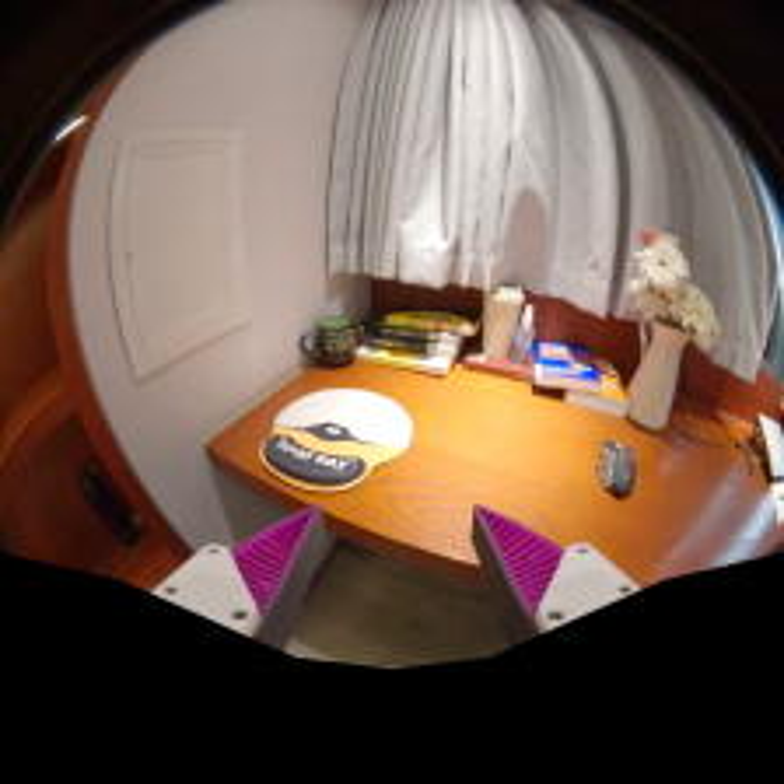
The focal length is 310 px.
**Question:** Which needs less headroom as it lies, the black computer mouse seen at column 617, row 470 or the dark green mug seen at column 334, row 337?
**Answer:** the black computer mouse

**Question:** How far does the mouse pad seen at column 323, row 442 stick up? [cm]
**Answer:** 2 centimeters

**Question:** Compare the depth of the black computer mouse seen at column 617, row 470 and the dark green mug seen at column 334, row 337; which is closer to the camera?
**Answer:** the black computer mouse

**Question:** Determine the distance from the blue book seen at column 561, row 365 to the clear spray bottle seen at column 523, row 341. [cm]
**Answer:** 10 centimeters

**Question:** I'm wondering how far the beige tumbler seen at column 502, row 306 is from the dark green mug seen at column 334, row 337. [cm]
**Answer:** 37 centimeters

